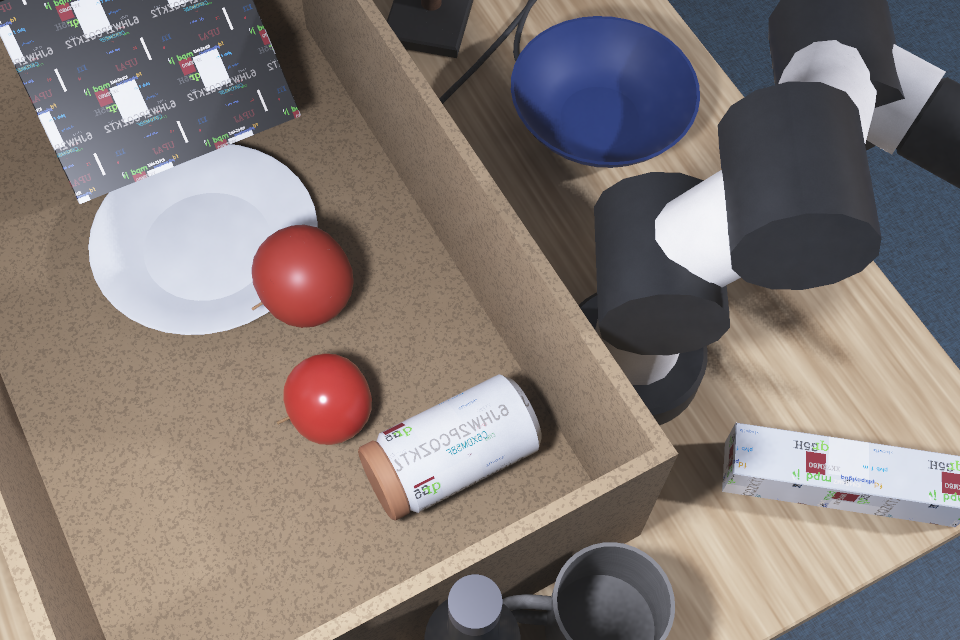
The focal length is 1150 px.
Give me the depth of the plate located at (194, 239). Approx. 1001 mm
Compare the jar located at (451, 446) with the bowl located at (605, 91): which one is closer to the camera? The jar
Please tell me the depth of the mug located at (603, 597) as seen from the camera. Approx. 862 mm
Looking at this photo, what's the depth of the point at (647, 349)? Approx. 824 mm
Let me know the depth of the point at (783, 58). Approx. 856 mm
